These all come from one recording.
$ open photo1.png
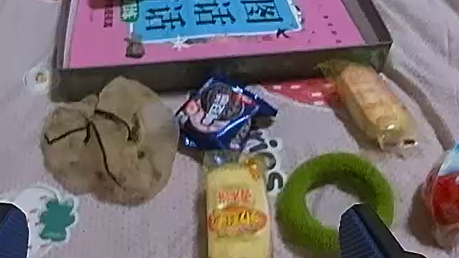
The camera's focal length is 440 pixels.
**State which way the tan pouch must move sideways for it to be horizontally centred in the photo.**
right

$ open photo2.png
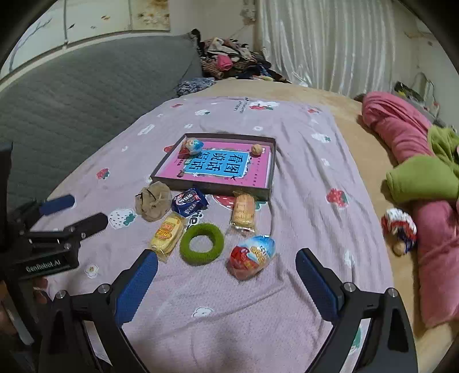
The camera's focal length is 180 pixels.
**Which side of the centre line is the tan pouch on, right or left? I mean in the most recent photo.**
left

